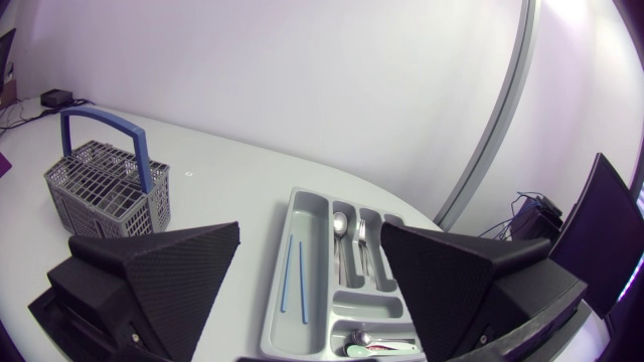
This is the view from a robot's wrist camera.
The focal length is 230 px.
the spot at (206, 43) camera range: 60.3 centimetres.
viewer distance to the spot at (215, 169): 56.6 centimetres.
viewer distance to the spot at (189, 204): 42.6 centimetres.
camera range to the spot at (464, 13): 53.8 centimetres.
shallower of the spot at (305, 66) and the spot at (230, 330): The spot at (230, 330).
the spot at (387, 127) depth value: 75.6 centimetres.
